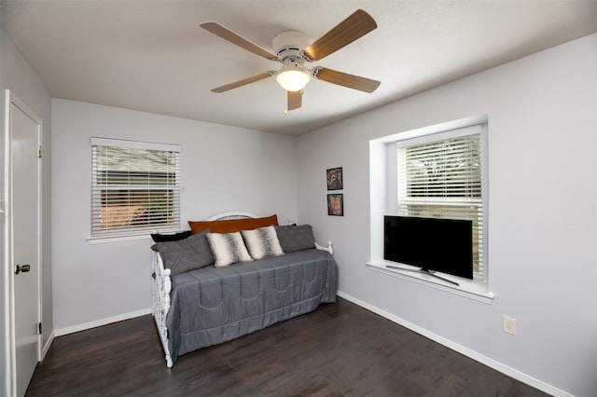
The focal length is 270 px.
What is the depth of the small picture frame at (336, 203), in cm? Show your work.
Endpoints: (335, 193), (335, 216)
Physical span ≈ 32.7 cm
Span in pixels = 216 - 193 = 23 px
Distance = focal length × physical span / span in pixels = 270 × 32.7 / 23 = 383.9 cm
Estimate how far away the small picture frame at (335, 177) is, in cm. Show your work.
Endpoints: (335, 167), (334, 190)
Physical span ≈ 32.8 cm
Span in pixels = √((335 - 334)² + (190 - 167)²) = 23 px
Distance = focal length × physical span / span in pixels = 270 × 32.8 / 23 = 385.0 cm
